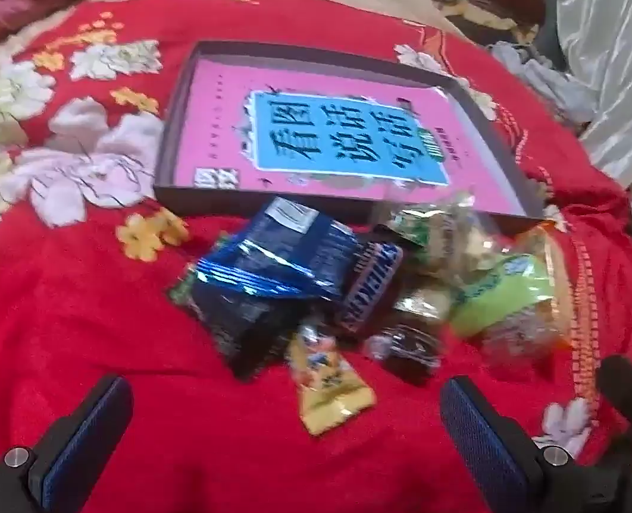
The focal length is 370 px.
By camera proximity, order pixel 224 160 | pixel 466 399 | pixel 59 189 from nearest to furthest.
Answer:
pixel 466 399, pixel 59 189, pixel 224 160

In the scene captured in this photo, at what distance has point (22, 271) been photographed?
0.174 m

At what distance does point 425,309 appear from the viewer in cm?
21.5

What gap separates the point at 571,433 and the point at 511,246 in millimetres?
154

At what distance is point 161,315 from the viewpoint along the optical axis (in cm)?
18.3

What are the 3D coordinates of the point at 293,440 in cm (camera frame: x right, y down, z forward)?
(-1.0, 9.1, 16.5)

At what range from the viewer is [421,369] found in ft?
0.637

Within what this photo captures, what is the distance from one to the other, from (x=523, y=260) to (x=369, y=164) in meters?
0.145

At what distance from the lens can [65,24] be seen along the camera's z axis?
0.378 meters

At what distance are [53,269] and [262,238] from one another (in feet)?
0.413

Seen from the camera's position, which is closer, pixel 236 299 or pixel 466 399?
pixel 466 399

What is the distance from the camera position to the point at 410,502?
0.162 metres

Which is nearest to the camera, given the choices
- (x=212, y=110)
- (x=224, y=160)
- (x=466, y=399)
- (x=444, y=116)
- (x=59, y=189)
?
(x=466, y=399)

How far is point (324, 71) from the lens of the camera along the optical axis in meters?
0.369

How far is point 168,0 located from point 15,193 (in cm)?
44.7

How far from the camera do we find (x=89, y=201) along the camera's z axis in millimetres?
193

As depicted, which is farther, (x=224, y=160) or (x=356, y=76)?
(x=356, y=76)

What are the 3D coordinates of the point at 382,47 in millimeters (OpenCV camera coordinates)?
(105, -314, 481)

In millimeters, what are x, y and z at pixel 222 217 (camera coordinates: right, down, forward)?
(-56, -24, 215)

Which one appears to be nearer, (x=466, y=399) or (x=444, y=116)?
(x=466, y=399)

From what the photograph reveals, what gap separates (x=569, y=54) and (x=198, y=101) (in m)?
1.893

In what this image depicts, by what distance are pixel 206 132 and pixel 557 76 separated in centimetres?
155.4

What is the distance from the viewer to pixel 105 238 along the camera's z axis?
0.623 feet
